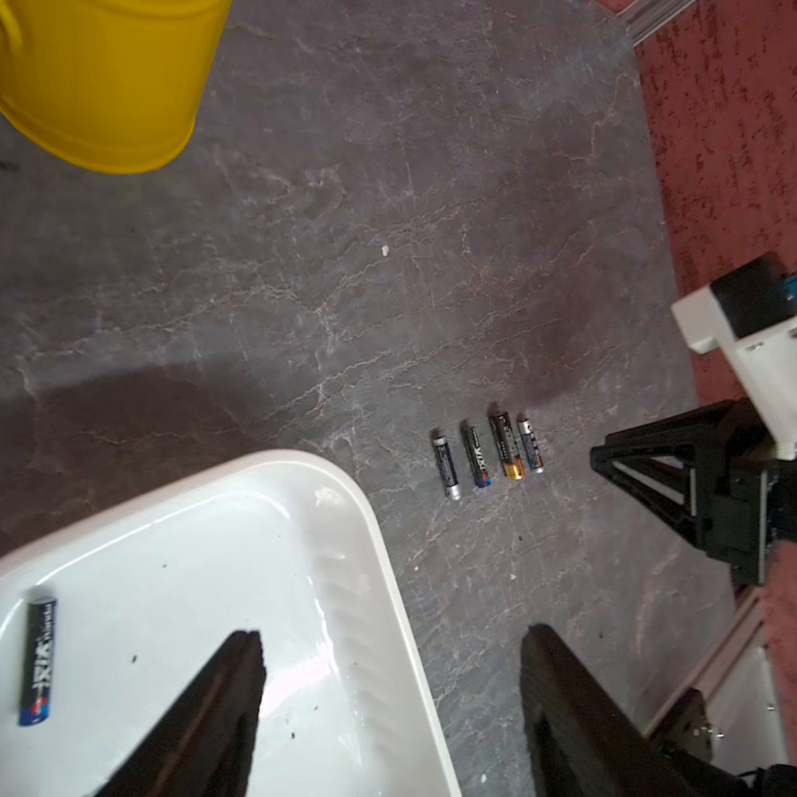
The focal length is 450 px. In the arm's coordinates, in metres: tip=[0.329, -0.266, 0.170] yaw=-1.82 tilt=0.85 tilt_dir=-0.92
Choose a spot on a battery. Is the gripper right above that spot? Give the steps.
Battery: at (38, 645)
Going straight down, the gripper lands at: (209, 549)
Offset right in the picture: about -0.064 m
Offset up in the picture: about -0.027 m
Picture right, in the arm's axes = (cos(yaw), sin(yaw)) = (cos(-1.82), sin(-1.82)) = (-0.247, -0.969)
Picture up, in the arm's axes = (-sin(yaw), cos(yaw)) = (0.969, -0.247)
Move = offset right * picture right + offset up * picture up = -0.064 * (-0.247, -0.969) + (-0.027) * (0.969, -0.247) = (-0.010, 0.069) m
Target = tip + move = (0.329, -0.266) + (-0.010, 0.069) = (0.319, -0.197) m
Length of the move = sqrt((-0.010)^2 + 0.069^2) = 0.070 m
Lined up (within 0.02 m)? 0.070 >= 0.02, so no
